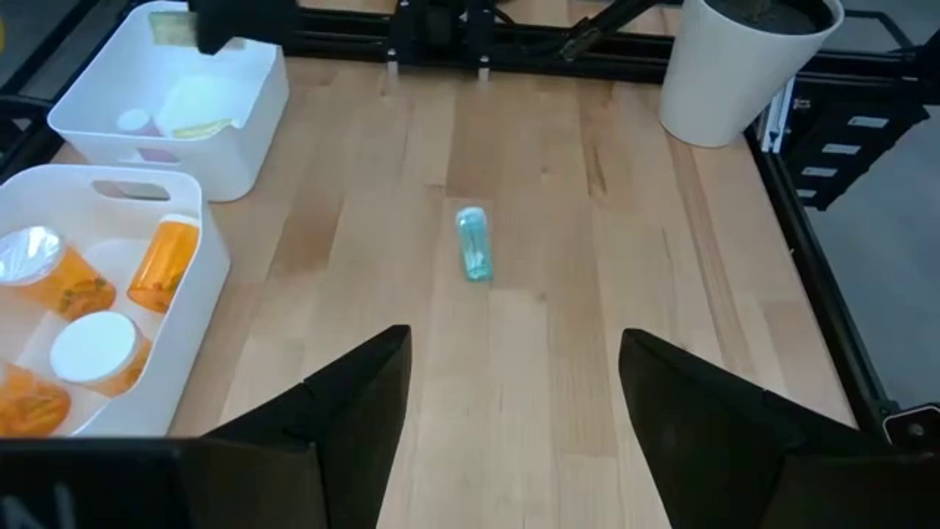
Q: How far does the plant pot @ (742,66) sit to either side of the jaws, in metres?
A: 0.234 m to the right
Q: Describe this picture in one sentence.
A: A black two-fingered gripper faces a tabletop with a small teal item in the middle, two white bins on the left, one holding orange bottles, and a white pot at the back right.
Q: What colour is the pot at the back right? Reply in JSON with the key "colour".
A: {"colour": "white"}
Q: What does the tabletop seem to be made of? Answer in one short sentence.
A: It seems to be made of wood.
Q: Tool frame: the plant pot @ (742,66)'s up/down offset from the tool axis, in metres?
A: 0.083 m up
